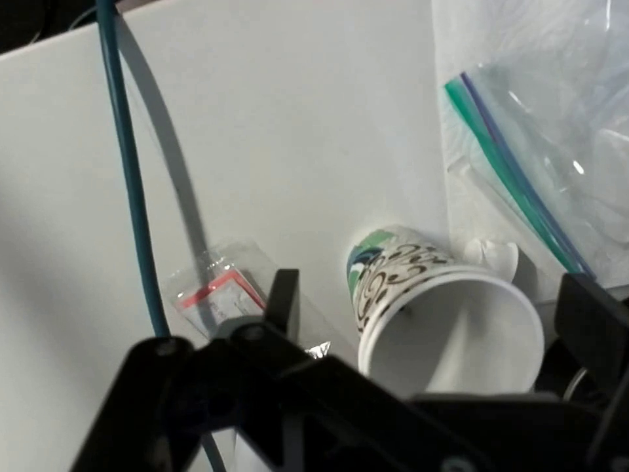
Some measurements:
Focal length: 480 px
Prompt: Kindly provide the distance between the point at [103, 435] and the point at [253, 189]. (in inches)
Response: Approx. 9.1 inches

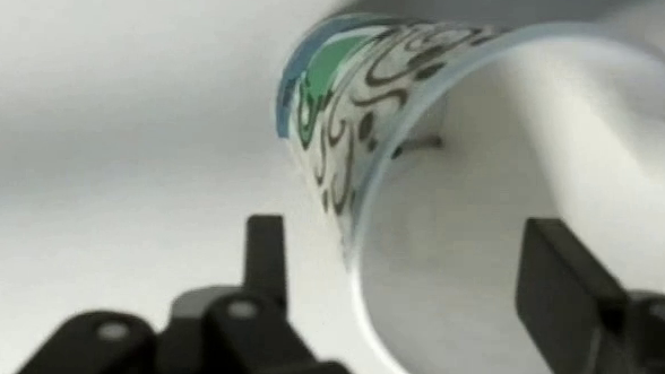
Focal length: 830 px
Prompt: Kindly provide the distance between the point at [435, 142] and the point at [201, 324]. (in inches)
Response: Approx. 7.2 inches

